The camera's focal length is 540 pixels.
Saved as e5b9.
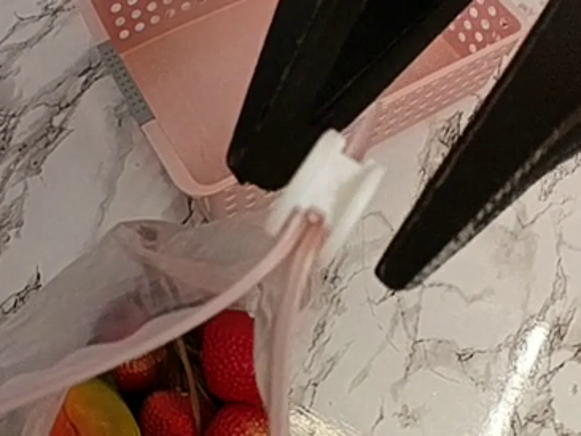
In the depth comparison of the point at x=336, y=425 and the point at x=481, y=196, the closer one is the point at x=481, y=196.
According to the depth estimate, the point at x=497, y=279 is 38.0 cm from the camera.
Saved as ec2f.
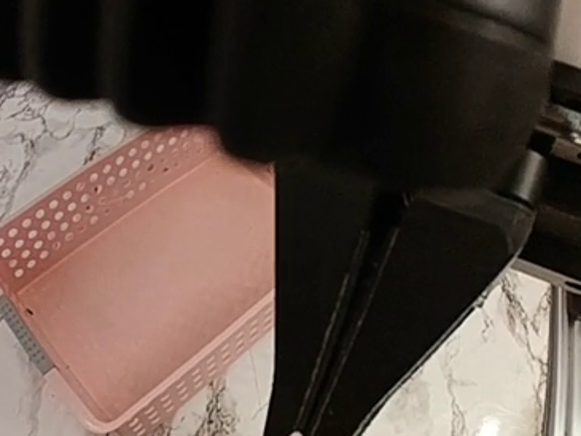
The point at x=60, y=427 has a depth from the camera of 39.3 cm.
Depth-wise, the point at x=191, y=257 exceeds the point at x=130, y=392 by 8.5 cm.
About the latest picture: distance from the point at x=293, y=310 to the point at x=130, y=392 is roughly 36.5 cm
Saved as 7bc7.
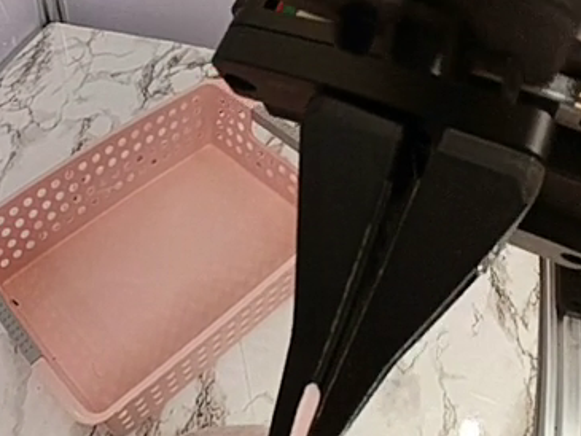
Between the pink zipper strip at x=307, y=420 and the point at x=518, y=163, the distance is 6.4 cm.
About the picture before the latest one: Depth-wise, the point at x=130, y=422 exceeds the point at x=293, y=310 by 23.5 cm.
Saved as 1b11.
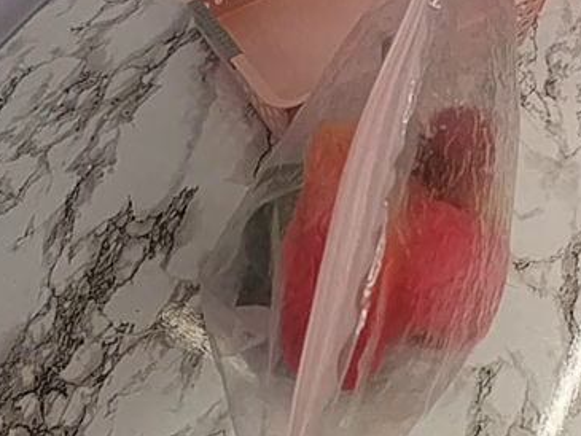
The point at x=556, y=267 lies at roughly 38.1 cm from the camera.
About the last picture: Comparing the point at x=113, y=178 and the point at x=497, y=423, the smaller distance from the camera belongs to the point at x=497, y=423.
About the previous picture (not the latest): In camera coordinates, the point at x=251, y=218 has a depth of 51.9 cm.
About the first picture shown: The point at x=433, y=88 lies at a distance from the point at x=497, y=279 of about 14.9 cm.
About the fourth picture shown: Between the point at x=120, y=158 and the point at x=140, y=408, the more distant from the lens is the point at x=120, y=158.
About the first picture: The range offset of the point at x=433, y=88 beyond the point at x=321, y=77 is 29.4 cm.
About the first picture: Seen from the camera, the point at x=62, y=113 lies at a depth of 42.1 cm.
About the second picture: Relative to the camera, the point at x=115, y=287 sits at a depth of 47.4 cm.
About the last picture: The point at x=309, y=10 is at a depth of 51.3 cm.
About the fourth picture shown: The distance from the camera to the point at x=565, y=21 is 50.3 cm.
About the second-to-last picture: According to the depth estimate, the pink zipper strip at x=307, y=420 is 10.4 cm from the camera.
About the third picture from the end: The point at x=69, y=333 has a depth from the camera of 44.3 cm.
